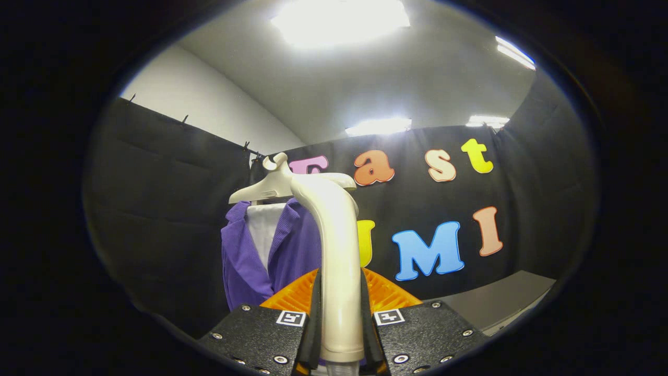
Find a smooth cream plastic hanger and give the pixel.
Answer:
(271,185)

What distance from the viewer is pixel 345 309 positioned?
0.08m

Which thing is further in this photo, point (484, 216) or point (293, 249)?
point (484, 216)

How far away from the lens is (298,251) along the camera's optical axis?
0.30 m

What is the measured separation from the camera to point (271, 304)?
0.07 meters

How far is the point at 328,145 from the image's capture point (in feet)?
3.55

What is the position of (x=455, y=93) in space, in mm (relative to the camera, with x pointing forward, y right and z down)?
(1713, 1814, -1799)

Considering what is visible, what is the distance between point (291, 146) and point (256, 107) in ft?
3.44

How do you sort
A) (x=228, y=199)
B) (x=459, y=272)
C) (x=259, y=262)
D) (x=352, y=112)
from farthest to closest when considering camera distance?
(x=352, y=112) > (x=228, y=199) > (x=459, y=272) > (x=259, y=262)

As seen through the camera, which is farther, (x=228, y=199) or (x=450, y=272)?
(x=228, y=199)

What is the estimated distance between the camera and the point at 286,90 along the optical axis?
1.88 m

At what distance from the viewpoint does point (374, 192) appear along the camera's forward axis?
89.9 centimetres

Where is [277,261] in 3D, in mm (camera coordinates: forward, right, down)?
(303, -123, 154)

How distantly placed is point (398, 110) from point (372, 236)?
102.06 inches

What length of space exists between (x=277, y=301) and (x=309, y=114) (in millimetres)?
2961

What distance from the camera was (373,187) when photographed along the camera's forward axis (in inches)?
35.92

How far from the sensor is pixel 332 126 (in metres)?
2.93

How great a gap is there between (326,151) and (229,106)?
61.01 inches
